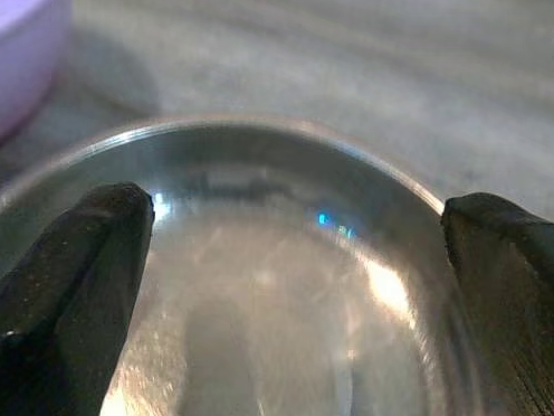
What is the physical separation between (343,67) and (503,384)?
170 mm

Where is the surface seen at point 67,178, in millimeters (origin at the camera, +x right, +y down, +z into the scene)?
(-62, -9, 133)

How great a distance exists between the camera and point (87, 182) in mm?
135

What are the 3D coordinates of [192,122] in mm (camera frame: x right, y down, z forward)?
(-27, -27, 141)

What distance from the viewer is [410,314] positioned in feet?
0.45

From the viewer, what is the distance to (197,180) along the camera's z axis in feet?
0.48

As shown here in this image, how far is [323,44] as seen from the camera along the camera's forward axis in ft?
0.75

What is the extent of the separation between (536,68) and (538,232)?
199 millimetres

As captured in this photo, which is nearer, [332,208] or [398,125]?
[332,208]

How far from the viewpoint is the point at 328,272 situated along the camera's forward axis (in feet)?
0.47

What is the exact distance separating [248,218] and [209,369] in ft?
0.15

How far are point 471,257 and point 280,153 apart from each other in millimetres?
74

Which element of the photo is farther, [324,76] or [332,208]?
[324,76]

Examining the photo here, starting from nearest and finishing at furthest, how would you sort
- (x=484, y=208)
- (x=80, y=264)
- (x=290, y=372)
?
(x=80, y=264), (x=484, y=208), (x=290, y=372)

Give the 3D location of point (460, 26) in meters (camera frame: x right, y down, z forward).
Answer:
(0.103, -0.102, 0.251)

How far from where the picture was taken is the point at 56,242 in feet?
0.23

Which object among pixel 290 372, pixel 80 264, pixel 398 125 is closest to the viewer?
pixel 80 264

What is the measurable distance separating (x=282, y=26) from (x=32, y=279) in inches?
8.08

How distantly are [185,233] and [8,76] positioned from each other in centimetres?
7.3

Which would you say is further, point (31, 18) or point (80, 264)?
point (31, 18)

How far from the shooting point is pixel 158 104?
0.622 feet

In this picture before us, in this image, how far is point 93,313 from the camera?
6.8cm

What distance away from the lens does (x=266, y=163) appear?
0.15m
